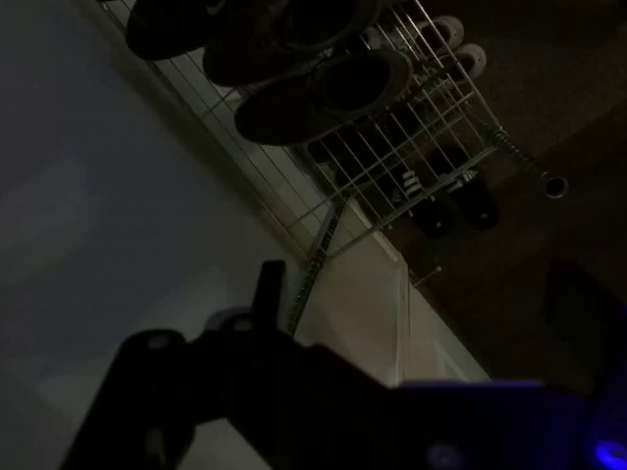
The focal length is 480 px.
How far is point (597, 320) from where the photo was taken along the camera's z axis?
0.420 ft

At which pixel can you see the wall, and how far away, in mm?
(6,195), 394 mm

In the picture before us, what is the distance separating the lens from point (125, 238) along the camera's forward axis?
49.3 cm

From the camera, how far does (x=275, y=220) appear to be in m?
0.802

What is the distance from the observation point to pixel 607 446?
6.8cm

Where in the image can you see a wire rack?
(391, 215)

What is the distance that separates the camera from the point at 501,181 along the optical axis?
54.10 inches

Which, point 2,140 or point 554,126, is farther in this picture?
point 554,126

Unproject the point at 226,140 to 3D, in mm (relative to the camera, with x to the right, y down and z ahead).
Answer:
(-144, -158, 808)

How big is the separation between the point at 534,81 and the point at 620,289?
683mm

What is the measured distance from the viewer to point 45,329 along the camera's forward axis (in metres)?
0.362

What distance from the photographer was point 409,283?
132.2 centimetres

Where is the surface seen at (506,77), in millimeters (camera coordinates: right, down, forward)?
(527, -431, 1294)

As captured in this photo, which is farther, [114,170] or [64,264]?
[114,170]

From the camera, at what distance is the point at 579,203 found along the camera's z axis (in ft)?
4.468

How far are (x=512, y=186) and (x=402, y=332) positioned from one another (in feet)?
2.032

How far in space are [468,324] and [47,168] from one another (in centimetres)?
138.2

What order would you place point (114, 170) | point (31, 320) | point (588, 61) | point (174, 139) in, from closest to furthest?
point (31, 320) < point (114, 170) < point (174, 139) < point (588, 61)

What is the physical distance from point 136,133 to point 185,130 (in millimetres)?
117
